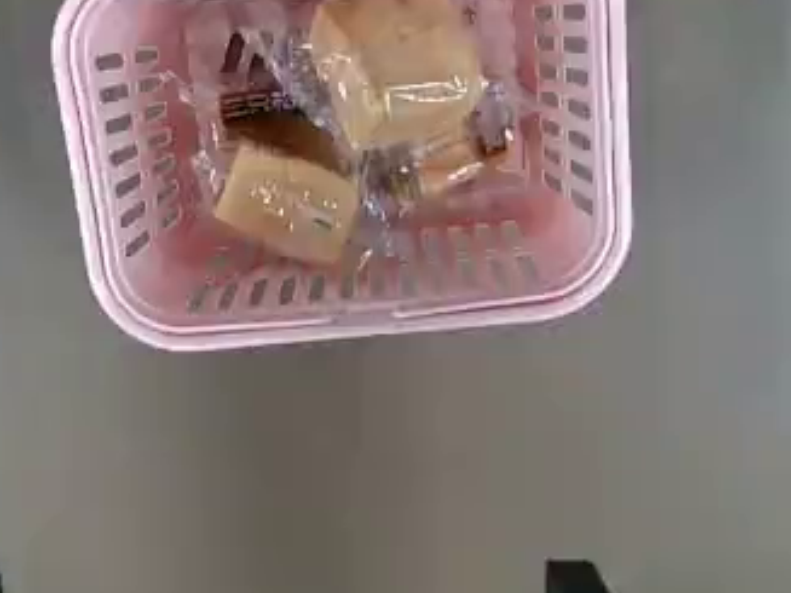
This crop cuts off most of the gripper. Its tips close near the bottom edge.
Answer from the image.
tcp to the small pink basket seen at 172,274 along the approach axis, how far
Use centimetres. 39.9 centimetres
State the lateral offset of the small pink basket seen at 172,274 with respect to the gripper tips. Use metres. left 0.088 metres
